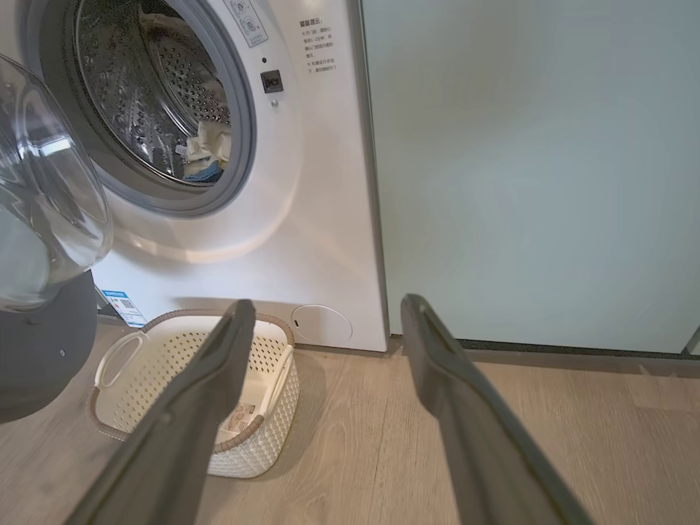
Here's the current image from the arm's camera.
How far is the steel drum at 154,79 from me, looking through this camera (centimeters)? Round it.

67

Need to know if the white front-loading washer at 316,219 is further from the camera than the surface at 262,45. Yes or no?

Yes.

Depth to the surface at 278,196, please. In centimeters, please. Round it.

49

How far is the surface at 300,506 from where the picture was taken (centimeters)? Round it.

50

